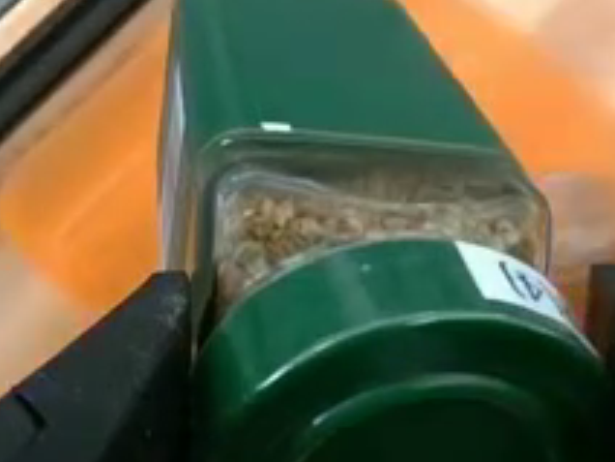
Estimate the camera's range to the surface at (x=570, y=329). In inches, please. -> Around 3.4 inches
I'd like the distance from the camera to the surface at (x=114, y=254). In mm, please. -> Around 387 millimeters
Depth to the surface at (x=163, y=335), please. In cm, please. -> Around 8.7 centimeters
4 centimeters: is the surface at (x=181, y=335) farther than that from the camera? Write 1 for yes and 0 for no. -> 1
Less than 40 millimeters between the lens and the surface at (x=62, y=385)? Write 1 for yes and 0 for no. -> 0
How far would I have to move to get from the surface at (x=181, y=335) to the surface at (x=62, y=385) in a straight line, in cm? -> Around 1.5 centimeters
